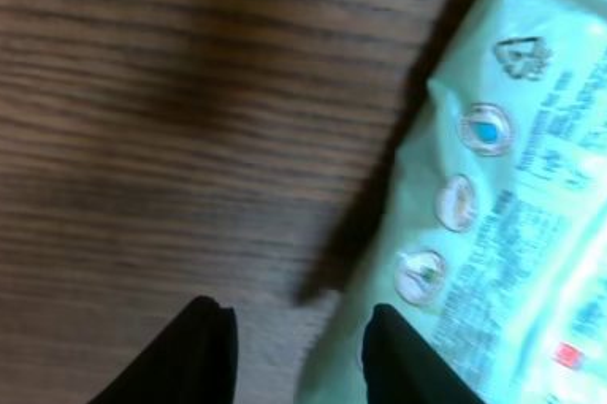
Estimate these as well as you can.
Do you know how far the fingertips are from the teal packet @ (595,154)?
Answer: 0.072 m.
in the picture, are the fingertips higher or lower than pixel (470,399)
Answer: Higher.
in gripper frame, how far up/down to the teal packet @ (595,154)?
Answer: 0.024 m up.
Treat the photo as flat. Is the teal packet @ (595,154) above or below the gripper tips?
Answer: Above.
